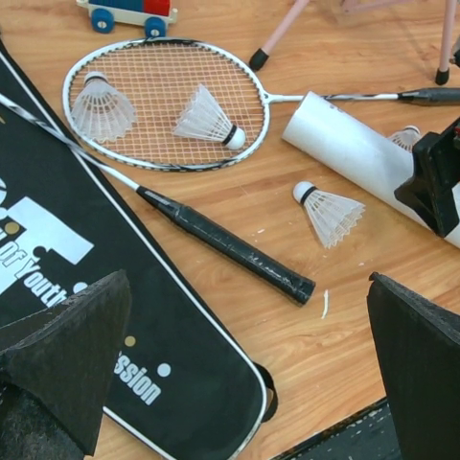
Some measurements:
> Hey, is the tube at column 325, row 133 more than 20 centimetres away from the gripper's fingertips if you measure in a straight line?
Yep
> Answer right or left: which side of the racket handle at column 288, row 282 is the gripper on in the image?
left
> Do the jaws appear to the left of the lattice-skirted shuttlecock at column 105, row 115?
Nope
